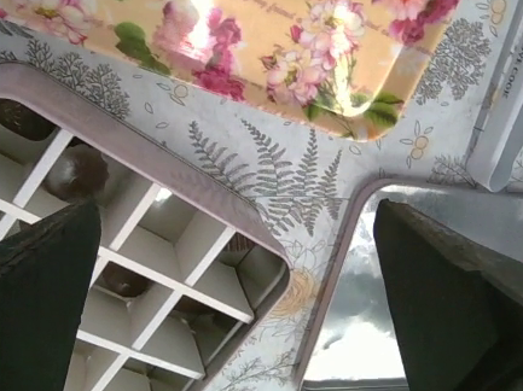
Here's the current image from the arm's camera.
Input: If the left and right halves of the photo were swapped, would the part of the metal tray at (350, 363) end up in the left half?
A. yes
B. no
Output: A
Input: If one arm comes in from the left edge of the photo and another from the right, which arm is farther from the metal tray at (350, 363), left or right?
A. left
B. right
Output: A
